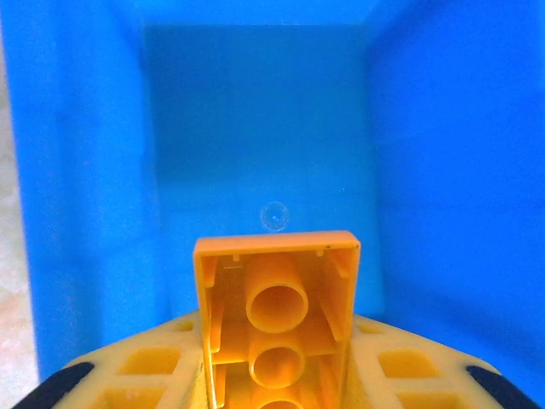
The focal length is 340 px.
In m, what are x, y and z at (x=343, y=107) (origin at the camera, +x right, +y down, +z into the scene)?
(0.042, -0.057, 0.198)

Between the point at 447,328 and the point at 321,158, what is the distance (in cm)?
10.7

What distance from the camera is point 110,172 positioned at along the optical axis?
12.8 cm

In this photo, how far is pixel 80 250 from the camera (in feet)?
0.336

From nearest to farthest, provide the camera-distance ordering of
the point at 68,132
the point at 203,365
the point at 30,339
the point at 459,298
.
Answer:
1. the point at 203,365
2. the point at 68,132
3. the point at 459,298
4. the point at 30,339

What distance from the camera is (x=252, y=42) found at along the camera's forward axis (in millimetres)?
188

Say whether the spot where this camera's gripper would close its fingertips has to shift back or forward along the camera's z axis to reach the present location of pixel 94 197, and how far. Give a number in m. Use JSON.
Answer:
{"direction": "forward", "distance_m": 0.019}

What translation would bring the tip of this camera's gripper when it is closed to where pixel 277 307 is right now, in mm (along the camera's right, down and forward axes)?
(0, -5, -15)

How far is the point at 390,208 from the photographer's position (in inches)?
7.08

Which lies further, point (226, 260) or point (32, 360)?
point (32, 360)

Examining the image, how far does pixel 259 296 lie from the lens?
0.080 meters

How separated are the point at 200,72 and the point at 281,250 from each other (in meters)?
0.147

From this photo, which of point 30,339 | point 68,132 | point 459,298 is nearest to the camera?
point 68,132

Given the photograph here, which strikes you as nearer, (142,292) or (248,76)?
(142,292)

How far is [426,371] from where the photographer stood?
0.226 feet

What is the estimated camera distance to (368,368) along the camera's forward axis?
0.211 feet

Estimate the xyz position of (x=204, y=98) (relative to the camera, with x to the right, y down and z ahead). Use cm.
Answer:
(-3.7, -5.8, 18.5)

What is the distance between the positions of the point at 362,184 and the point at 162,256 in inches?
4.78

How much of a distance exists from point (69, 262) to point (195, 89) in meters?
0.120

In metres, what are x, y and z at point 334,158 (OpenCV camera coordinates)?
(0.036, -0.027, 0.198)

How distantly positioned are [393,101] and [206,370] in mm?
151

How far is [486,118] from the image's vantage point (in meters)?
0.113

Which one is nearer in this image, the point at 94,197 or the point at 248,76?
the point at 94,197

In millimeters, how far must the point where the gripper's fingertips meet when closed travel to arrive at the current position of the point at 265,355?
16

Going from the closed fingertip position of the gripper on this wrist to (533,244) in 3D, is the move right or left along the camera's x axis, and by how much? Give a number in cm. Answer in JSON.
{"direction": "right", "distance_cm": 7.8}

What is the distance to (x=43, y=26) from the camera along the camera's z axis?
91 mm

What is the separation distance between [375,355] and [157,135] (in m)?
0.156
